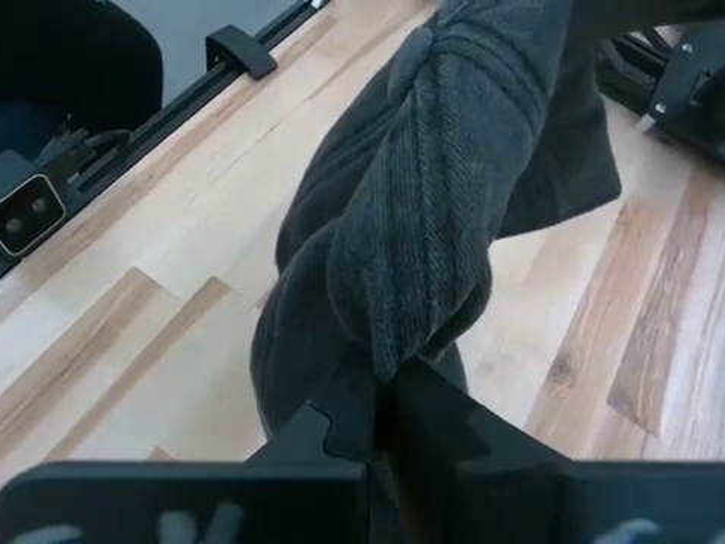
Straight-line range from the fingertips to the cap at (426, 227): 32 millimetres.
